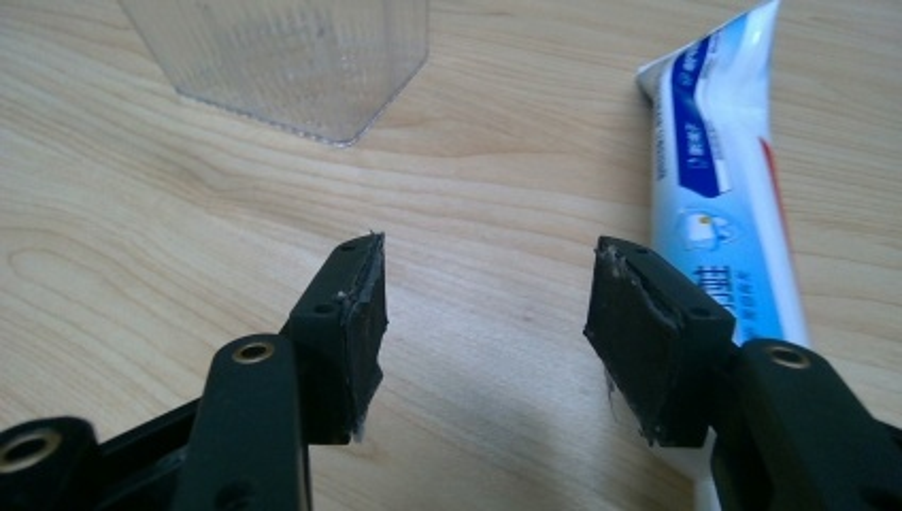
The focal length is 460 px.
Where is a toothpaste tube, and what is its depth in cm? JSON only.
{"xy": [717, 228], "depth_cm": 12.3}
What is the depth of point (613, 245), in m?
0.093
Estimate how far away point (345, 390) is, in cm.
7.5
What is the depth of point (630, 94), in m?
0.213
